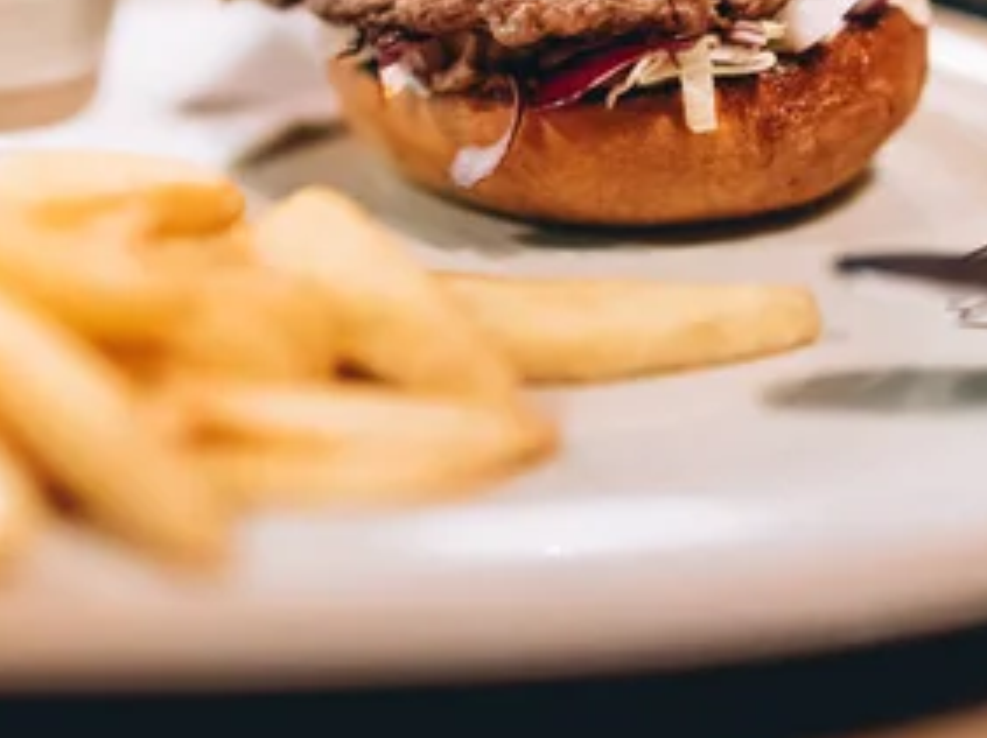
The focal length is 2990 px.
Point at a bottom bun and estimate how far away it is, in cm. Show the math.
Location: (652, 138)
Edge pixels: (372, 145), (911, 110)
Span in the image = √((911 - 372)² + (145 - 110)²) = 540 px
Physical span ≈ 9.2 cm
Depth = focal length × physical span / span in the image = 2990 × 9.2 / 540 = 50.9 cm
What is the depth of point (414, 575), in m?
0.378
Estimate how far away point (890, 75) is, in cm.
52.1
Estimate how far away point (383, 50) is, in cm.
52.2
